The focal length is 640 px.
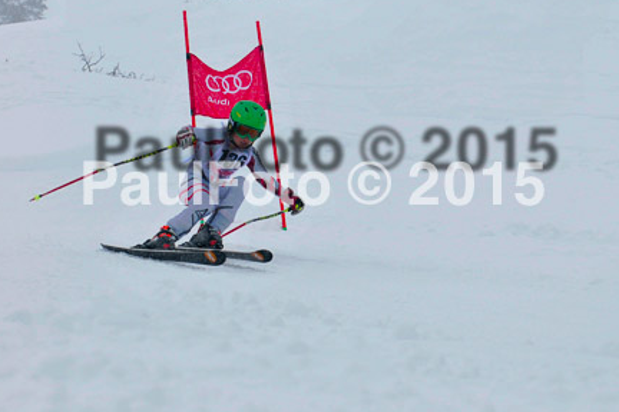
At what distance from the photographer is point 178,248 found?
569 cm

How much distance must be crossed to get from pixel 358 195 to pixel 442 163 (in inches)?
83.5

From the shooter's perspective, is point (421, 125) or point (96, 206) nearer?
point (96, 206)

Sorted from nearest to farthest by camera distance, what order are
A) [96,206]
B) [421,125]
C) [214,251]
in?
1. [214,251]
2. [96,206]
3. [421,125]

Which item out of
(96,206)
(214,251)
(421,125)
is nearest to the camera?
(214,251)

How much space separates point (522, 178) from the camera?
960cm

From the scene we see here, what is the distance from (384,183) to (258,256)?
461cm

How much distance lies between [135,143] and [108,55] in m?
8.20

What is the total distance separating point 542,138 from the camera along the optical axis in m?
11.7

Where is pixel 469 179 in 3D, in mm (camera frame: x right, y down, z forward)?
(2437, -406, 9738)

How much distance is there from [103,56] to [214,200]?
12667 millimetres

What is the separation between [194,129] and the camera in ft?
19.0

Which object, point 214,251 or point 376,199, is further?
point 376,199

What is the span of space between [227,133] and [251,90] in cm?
175

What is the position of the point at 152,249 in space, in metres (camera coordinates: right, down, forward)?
(-1.39, 0.39, 5.65)

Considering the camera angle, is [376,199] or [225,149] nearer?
[225,149]

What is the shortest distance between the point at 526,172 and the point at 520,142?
75.3 inches

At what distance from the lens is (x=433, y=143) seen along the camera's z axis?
1176 centimetres

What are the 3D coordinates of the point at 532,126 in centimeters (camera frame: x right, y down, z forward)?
(433, -155, 1239)

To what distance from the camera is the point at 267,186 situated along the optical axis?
20.5 ft

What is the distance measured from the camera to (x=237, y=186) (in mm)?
6033

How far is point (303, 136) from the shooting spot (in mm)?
11880

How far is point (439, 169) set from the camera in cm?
1043
